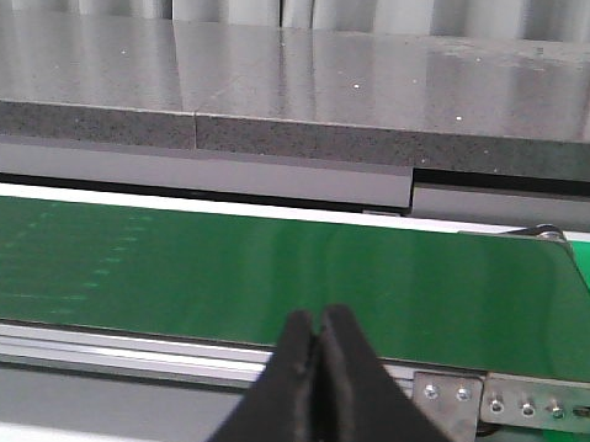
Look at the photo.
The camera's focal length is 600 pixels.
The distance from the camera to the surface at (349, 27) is 1.23 m.
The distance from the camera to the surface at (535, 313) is 0.35 m.
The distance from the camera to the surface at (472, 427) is 0.31 m.
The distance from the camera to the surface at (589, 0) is 1.09 m.
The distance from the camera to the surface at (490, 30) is 1.17 m.
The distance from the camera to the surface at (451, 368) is 0.31 m.
